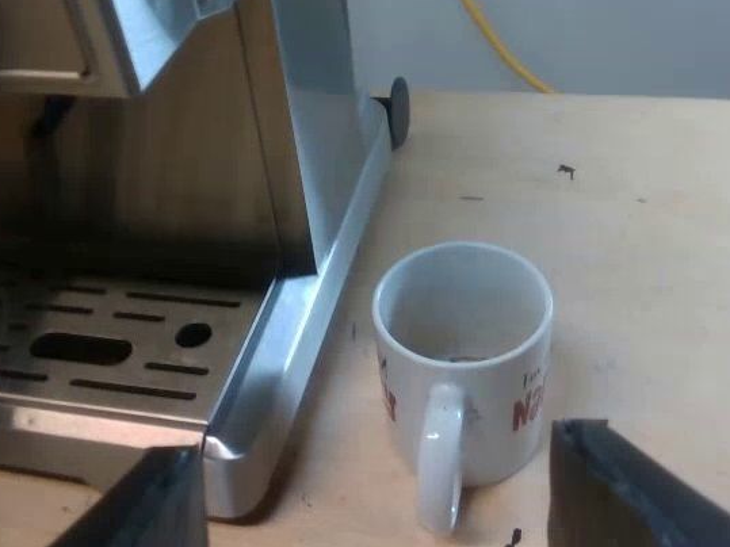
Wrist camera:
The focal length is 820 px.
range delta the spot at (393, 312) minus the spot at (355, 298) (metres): -0.121
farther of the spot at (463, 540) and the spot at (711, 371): spot at (711, 371)
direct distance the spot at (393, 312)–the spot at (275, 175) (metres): 0.094
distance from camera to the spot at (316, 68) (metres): 0.437
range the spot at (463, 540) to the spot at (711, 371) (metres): 0.170
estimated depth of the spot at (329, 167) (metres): 0.466
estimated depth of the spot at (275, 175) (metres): 0.421
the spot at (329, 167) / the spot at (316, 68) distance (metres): 0.056
